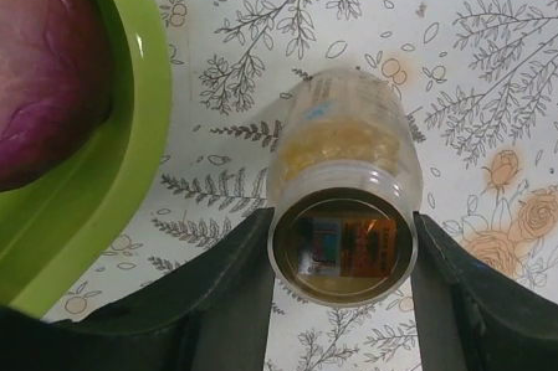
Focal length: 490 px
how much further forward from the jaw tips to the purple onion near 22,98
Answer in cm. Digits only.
0.6
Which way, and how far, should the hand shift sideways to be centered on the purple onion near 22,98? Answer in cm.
7.8 to the left
